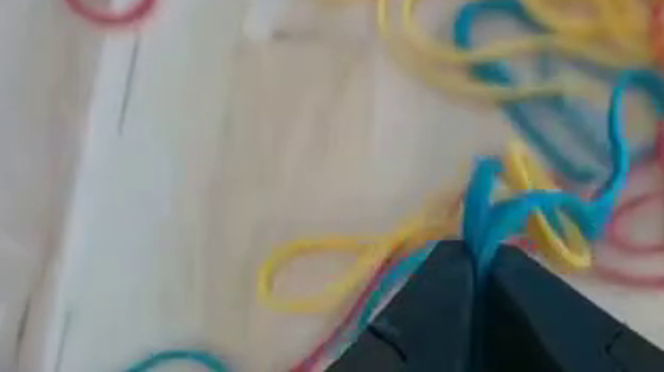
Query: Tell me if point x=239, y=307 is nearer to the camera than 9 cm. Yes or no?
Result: no
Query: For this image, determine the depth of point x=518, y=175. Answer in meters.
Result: Point x=518, y=175 sits about 0.204 m away.
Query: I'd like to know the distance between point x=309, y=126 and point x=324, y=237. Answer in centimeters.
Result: Looks like 3.6 cm.
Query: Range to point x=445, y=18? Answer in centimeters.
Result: The camera is 22.2 cm from point x=445, y=18.
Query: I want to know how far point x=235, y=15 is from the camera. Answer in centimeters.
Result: I'd say 23.5 cm.
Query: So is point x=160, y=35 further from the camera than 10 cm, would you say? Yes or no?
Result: yes
